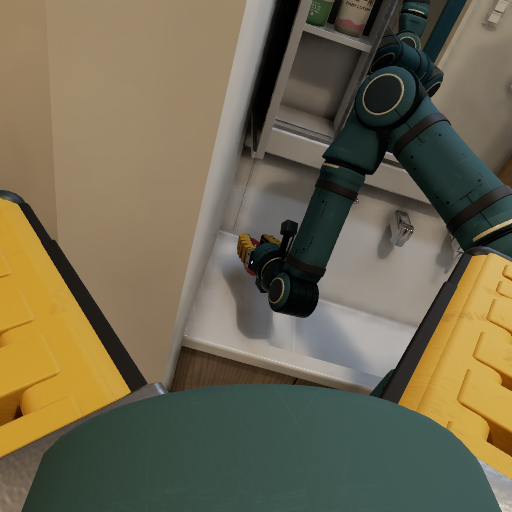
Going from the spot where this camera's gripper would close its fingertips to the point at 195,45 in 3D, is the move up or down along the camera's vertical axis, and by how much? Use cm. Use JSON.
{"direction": "up", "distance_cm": 15.8}

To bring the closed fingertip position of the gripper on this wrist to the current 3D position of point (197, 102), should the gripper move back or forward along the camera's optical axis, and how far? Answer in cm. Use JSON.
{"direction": "forward", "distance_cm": 21.7}

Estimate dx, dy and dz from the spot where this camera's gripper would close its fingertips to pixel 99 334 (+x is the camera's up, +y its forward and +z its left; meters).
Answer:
(-0.011, -0.046, 0.026)

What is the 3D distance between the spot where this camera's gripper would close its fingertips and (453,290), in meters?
0.052

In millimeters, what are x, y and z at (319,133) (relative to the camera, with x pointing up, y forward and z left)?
(266, 906, -138)

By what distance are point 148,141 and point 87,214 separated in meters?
0.113

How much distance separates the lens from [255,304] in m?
0.873

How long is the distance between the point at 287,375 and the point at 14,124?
0.895 metres

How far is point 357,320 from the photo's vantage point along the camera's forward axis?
1.058m

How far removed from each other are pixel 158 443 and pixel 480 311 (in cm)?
7.6

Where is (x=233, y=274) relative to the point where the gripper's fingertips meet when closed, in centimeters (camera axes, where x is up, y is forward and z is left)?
(-3.8, 80.4, 4.8)

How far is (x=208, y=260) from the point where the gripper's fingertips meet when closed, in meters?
0.860

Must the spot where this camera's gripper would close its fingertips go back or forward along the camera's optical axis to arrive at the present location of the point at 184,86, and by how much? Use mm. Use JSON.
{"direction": "forward", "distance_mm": 210}

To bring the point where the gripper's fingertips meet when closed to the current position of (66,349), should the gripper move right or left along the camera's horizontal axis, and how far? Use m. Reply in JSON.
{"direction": "left", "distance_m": 0.029}

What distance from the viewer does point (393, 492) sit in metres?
0.039

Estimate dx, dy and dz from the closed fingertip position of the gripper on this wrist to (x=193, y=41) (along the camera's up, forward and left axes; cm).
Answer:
(16.0, 18.9, 4.4)

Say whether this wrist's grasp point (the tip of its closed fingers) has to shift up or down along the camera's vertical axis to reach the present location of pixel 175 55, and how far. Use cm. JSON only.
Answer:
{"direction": "up", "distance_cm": 15.4}

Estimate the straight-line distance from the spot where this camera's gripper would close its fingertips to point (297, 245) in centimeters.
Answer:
57.6

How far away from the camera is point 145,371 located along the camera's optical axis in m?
0.586

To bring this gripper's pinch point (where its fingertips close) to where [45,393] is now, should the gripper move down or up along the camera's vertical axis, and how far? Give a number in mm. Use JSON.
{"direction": "down", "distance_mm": 17}
